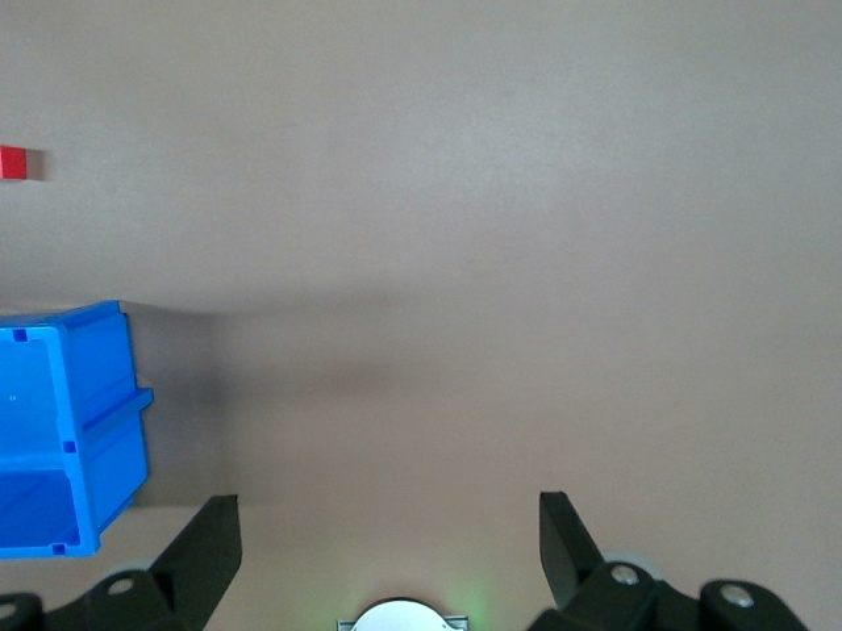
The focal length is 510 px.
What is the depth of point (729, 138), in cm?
59.0
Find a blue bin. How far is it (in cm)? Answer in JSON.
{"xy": [61, 433], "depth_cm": 49.7}
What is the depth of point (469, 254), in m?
0.616
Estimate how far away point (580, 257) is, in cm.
61.8
